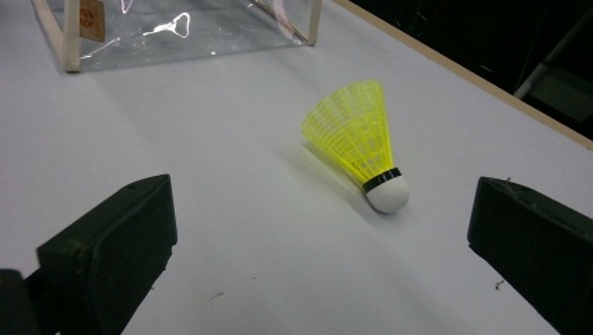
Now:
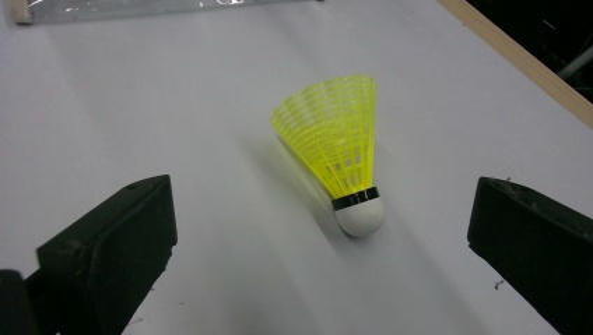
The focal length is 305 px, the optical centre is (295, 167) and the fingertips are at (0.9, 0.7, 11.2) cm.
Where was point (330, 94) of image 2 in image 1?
[354, 94]
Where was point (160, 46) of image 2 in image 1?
[190, 83]
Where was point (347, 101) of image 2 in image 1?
[367, 100]
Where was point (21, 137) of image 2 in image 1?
[85, 155]
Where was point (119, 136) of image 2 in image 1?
[168, 151]
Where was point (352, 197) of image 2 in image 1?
[380, 177]
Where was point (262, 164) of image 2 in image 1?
[296, 165]
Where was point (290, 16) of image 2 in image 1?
[290, 57]
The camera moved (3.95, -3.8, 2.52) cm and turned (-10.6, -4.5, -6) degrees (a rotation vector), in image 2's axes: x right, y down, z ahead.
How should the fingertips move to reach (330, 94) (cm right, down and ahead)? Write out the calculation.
Same point in image 1: (354, 94)
Lens distortion: small
Corrected for the turn = (354, 94) rotated by (10.6, 4.5, 6) degrees = (395, 37)
Parallax in x = 395 - 330 = 65 px
Pixels from centre = 395 - 295 = 100 px
Depth = (focal length · move right - pixels from centre · move ahead) / parallax = (305 · 3.95 - 100 · 2.52) / 65 = (1204.75 - 252) / 65 = 952.75 / 65 = 14.7 cm
Right of the camera = (x - centre x) · depth / focal length = (330 - 295) · 14.7 / 305 = 1.7 cm
Down from the camera = (y - centre y) · depth / focal length = (94 - 167) · 14.7 / 305 = -3.5 cm
From the fingertips = (right, down, depth) - fingertips = (1.7, -3.5, 14.7) - (0.9, 0.7, 11.2) = (0.8, -4.2, 3.5) cm
Between the fingers? no
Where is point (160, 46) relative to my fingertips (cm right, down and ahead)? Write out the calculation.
Same point in image 1: (190, 83)
Lens distortion: small
Corrected for the turn = (190, 83) rotated by (10.6, 4.5, 6) degrees = (222, 11)
Parallax in x = 222 - 160 = 62 px
Pixels from centre = 222 - 295 = -73 px
Depth = (focal length · move right - pixels from centre · move ahead) / parallax = (305 · 3.95 - (-73) · 2.52) / 62 = (1204.75 - (-183.96)) / 62 = 1388.71 / 62 = 22.4 cm
Right of the camera = (x - centre x) · depth / focal length = (160 - 295) · 22.4 / 305 = -9.9 cm
Down from the camera = (y - centre y) · depth / focal length = (46 - 167) · 22.4 / 305 = -8.9 cm
From the fingertips = (right, down, depth) - fingertips = (-9.9, -8.9, 22.4) - (0.9, 0.7, 11.2) = (-10.8, -9.6, 11.2) cm
Between the fingers? no
